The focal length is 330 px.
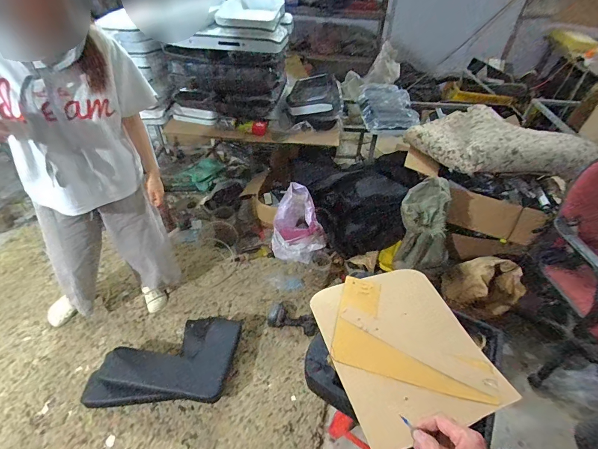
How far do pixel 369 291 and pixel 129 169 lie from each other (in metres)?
1.034

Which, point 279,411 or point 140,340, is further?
point 140,340

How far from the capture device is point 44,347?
1.584 m

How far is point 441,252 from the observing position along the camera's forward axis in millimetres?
1839

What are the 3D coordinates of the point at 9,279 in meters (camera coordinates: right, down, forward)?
(-1.612, 0.307, 1.830)

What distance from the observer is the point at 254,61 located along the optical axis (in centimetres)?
182.7

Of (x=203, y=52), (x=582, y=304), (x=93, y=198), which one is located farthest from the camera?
(x=203, y=52)

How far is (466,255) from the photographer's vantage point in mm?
2004

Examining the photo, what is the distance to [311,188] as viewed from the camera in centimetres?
225.3

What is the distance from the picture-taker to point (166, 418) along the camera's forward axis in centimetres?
139.4

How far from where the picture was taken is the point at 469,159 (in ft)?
5.816

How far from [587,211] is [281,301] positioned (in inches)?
63.57

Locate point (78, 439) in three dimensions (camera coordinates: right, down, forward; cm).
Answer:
(-89.1, 87.1, 133.0)

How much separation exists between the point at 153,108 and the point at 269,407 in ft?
5.892

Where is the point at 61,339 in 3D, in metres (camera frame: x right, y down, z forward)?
(-1.170, 0.567, 1.621)

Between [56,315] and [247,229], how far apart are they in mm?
1112

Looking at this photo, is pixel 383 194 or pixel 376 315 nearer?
pixel 376 315

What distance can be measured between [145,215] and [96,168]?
31.5 cm

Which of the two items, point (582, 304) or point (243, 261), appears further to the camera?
point (243, 261)

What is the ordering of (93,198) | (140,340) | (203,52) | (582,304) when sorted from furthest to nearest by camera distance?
(203,52), (140,340), (582,304), (93,198)

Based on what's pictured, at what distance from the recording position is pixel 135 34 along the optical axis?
5.762 feet

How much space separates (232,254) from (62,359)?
3.142 ft

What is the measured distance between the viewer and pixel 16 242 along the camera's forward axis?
2039 mm
